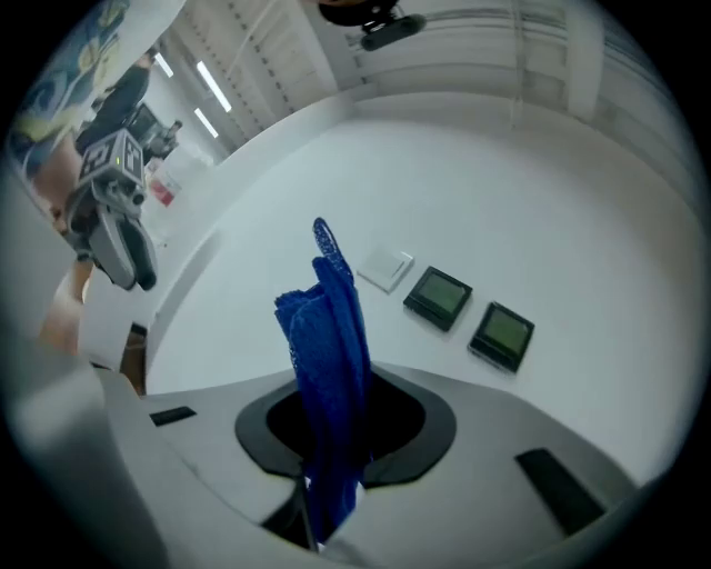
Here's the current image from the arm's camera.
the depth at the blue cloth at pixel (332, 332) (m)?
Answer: 0.075 metres
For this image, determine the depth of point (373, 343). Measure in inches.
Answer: 10.5 inches
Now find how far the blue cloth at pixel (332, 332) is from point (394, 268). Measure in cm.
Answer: 26.1 centimetres
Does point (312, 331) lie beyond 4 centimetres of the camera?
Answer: yep
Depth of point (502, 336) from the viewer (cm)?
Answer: 19.6 centimetres
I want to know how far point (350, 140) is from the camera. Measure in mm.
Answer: 877 millimetres
